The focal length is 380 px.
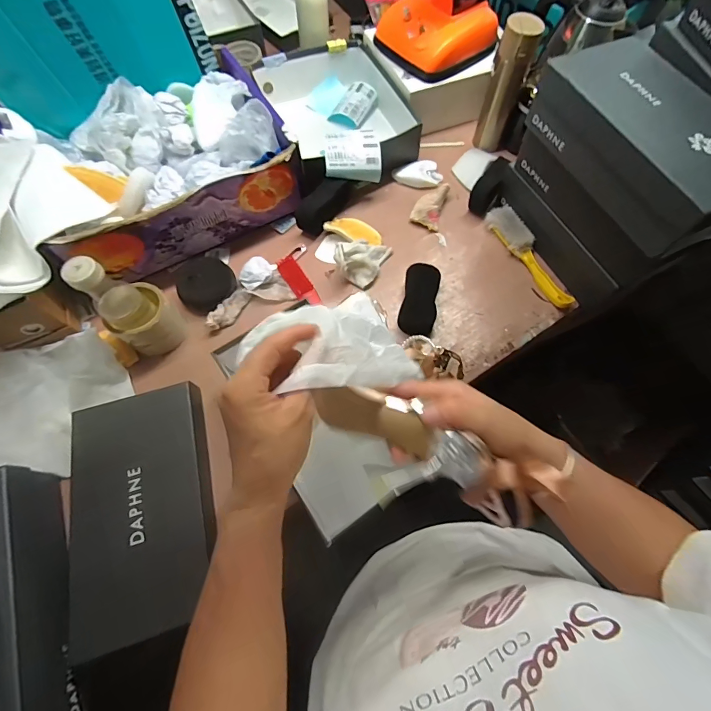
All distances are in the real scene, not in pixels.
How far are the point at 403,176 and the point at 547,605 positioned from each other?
72.4cm

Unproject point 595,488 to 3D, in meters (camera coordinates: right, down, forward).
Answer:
(0.212, 0.115, 0.328)

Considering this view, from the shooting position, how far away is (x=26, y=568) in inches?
19.24

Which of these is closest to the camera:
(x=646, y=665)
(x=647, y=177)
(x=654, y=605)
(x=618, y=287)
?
(x=646, y=665)

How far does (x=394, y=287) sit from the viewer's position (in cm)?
68.5

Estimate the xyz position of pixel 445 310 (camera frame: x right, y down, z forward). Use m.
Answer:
(0.163, -0.083, 0.663)

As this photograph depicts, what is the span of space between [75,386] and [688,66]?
40.13 inches

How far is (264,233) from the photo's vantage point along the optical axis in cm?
73.6

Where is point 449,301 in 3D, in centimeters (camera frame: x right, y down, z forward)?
(17.3, -9.9, 67.0)

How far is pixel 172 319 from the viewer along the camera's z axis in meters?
0.621

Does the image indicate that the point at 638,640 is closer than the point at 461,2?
Yes

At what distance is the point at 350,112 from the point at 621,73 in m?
0.515

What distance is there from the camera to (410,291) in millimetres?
661

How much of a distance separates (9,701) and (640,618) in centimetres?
56.6

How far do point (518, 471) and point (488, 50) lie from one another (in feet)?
2.722

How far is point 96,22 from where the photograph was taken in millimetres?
592

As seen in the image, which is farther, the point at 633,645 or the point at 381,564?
the point at 381,564

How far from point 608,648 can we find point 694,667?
1.59 inches

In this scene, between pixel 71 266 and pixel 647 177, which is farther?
pixel 71 266

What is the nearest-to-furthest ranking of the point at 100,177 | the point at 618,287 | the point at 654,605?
the point at 654,605 → the point at 618,287 → the point at 100,177

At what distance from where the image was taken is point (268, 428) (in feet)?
0.903

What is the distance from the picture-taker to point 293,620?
1.476 ft

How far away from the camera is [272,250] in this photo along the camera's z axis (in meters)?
0.720
